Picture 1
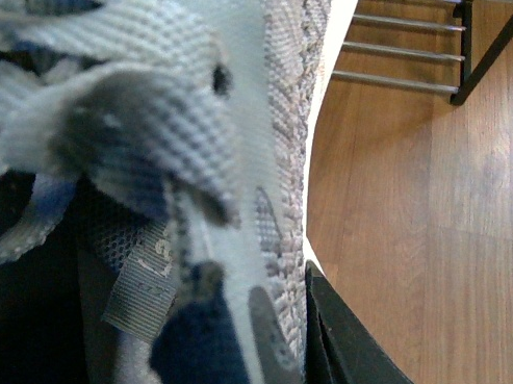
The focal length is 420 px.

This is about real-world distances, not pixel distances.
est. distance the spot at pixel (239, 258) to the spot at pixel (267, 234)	0.9 cm.
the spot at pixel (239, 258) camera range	6.1 cm.
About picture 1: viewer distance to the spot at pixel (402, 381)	6.6 cm.
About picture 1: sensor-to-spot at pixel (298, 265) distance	8.2 cm.
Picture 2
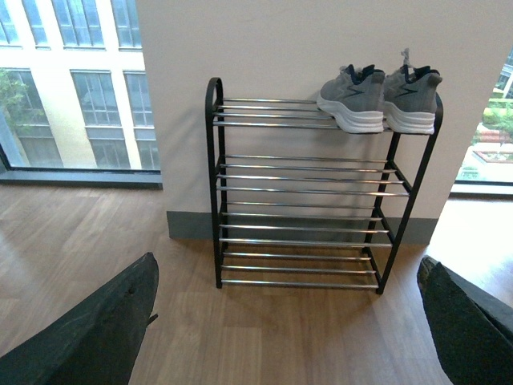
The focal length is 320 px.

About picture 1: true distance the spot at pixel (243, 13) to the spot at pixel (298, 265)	4.7 cm.
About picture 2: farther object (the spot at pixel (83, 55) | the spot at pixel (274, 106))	The spot at pixel (83, 55).
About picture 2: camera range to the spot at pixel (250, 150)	91.0 cm.
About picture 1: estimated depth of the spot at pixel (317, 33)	9.3 cm.
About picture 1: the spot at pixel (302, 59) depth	8.3 cm.
